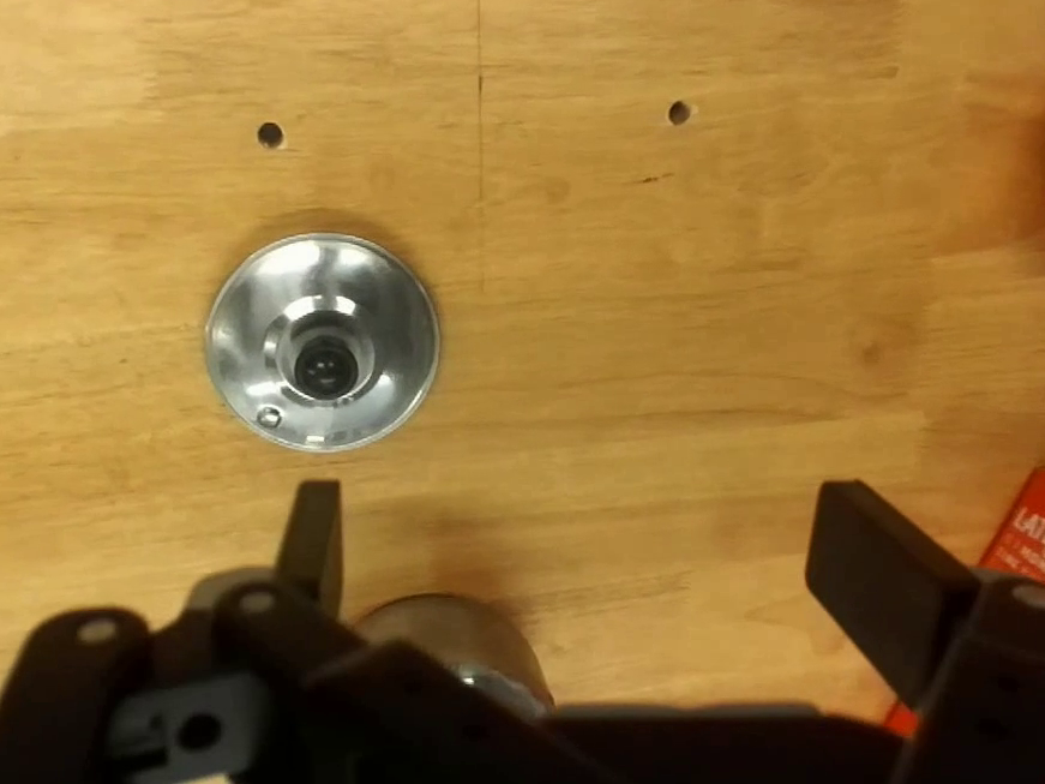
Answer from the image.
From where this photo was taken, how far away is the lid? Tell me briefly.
About 34.9 centimeters.
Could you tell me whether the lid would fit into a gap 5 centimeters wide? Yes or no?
No.
